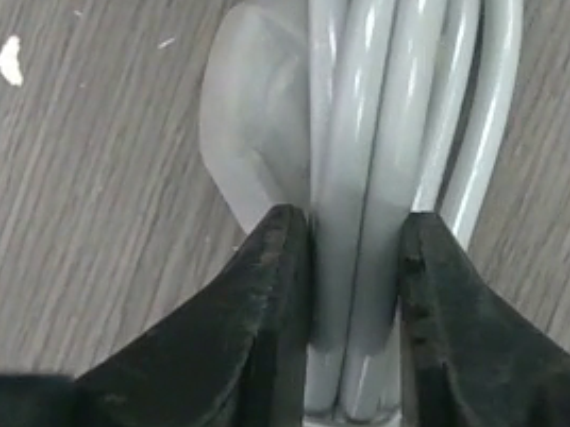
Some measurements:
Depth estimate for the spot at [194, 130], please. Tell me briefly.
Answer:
Looks like 7.6in.
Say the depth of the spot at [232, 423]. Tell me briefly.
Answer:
About 2.7in.
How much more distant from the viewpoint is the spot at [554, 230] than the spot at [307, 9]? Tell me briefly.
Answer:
The spot at [554, 230] is farther by 0.9in.
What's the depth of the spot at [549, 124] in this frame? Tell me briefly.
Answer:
It's 6.7in away.
